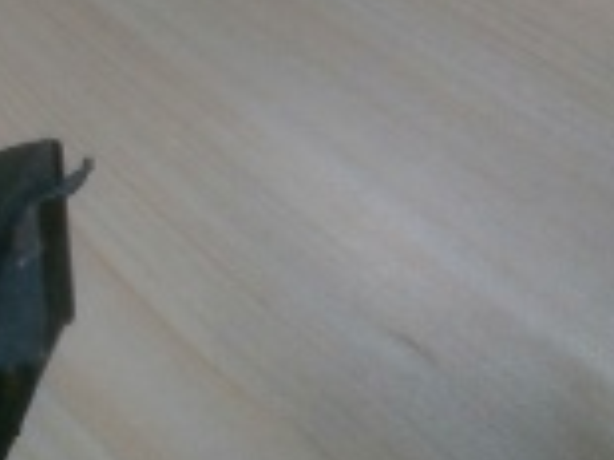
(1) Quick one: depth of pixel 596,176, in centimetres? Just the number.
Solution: 14.5
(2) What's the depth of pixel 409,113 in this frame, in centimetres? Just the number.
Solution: 15.5
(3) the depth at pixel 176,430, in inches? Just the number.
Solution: 5.4
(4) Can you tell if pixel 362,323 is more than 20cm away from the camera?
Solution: No
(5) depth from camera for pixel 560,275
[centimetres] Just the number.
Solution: 13.9
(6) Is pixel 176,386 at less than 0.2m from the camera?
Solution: Yes
